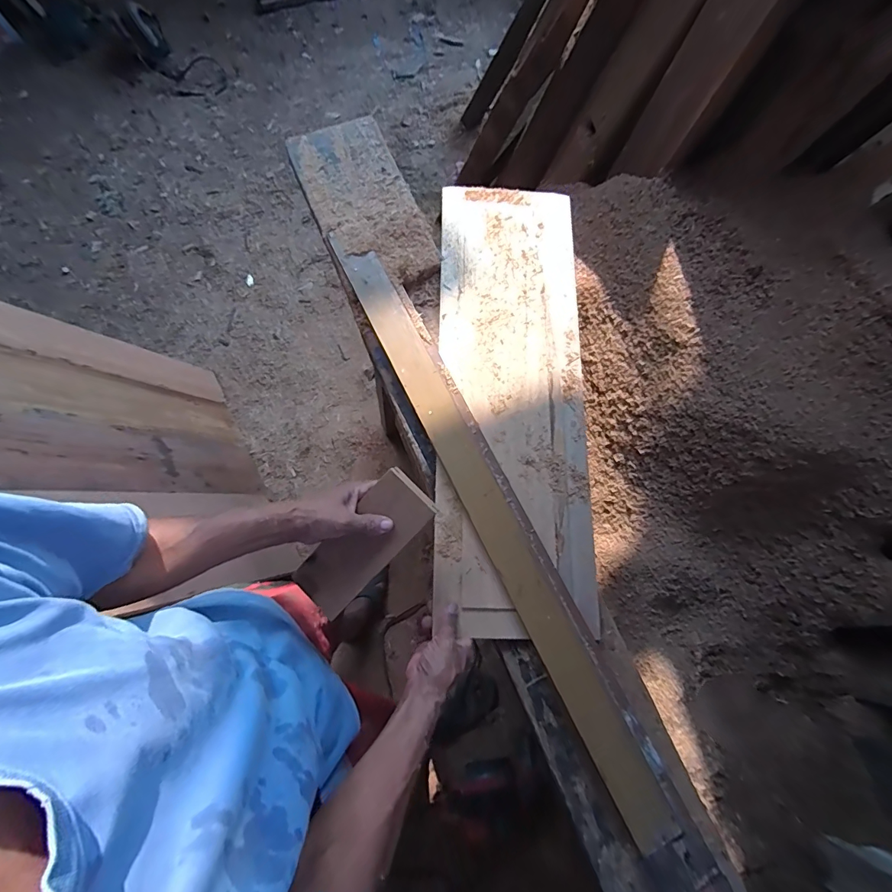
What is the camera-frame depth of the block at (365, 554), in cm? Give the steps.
Edges: (417, 486), (310, 598)
Actual size across the line of sight ~ 20.7 cm
Apparent size = sqrt((417 - 310)**2 + (598 - 486)**2) = 155 px
Focal length ~ 430 px
Distance from the camera = focal length * actual size / apparent size = 430 * 20.7 / 155 = 57.4 cm
